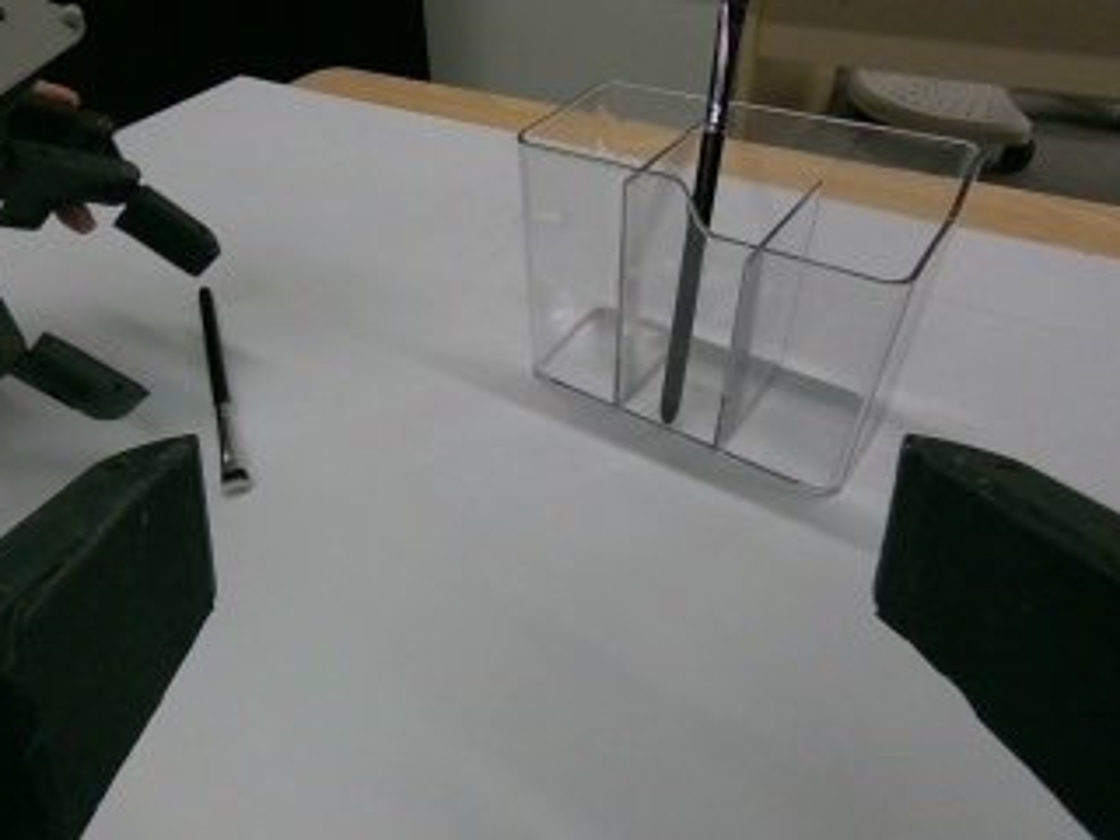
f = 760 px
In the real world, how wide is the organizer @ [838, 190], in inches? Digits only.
5.0
